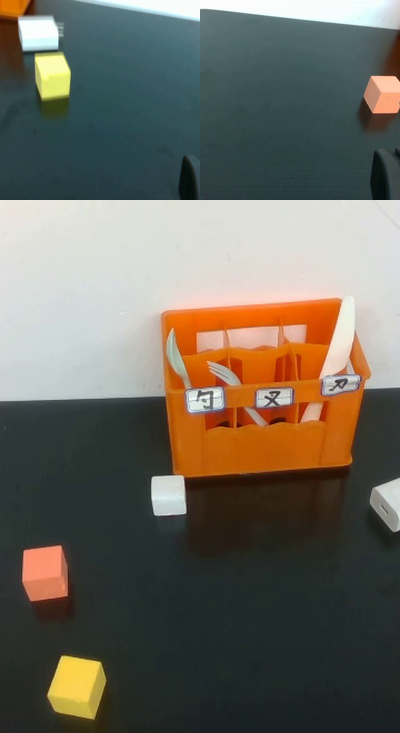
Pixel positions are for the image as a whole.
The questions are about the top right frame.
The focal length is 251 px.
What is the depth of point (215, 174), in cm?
25.2
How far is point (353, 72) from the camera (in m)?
0.430
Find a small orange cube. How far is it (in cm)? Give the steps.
Pixel: (384, 94)
Edge pixels: (385, 76), (385, 113)
Apparent size = 113 - 76 = 37 px
Real size ≈ 5.3 cm
Depth = focal length * real size / apparent size = 251 * 5.3 / 37 = 36.0 cm
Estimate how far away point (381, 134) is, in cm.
31.8
